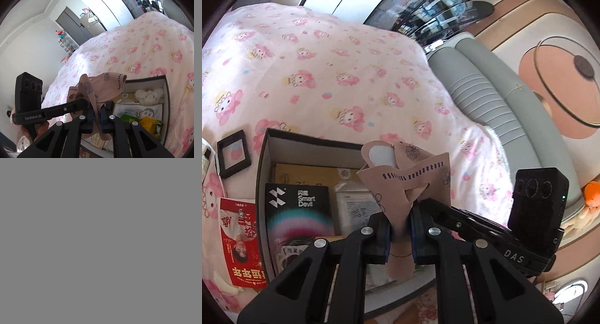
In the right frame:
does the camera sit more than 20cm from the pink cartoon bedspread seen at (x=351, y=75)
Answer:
yes
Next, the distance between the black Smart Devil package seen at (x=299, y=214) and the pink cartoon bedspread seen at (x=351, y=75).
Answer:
46.0cm
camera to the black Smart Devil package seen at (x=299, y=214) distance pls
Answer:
16.8cm
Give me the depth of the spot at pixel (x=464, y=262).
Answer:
6.3cm
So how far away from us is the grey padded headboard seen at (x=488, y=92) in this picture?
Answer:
76.5cm
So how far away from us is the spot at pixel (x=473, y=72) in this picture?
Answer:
85.7cm
